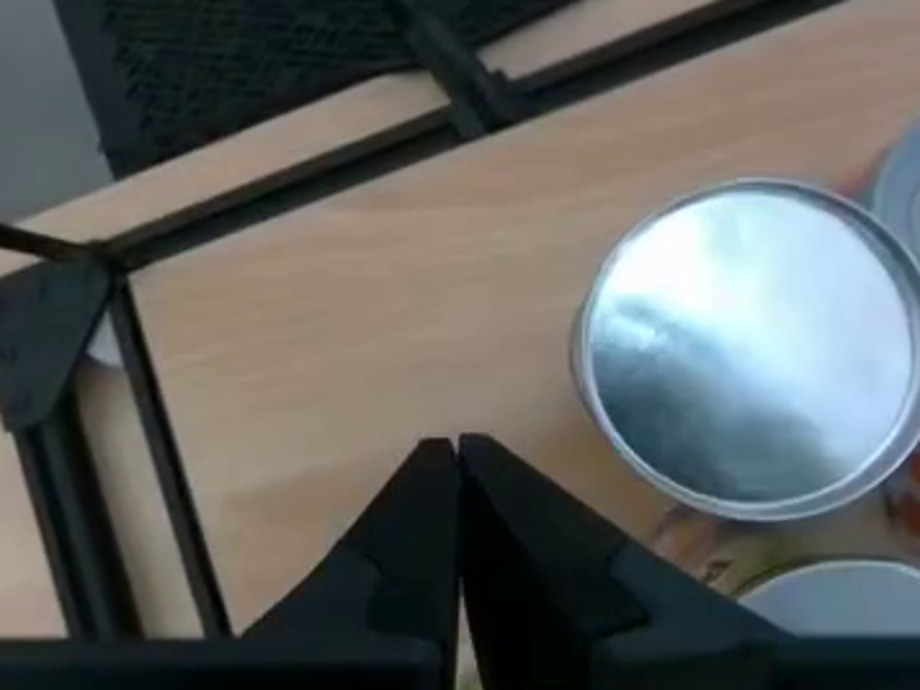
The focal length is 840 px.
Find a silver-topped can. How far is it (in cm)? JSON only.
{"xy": [758, 341], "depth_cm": 16.6}
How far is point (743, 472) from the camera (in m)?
0.164
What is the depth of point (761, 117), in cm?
26.1
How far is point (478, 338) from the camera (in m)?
0.275
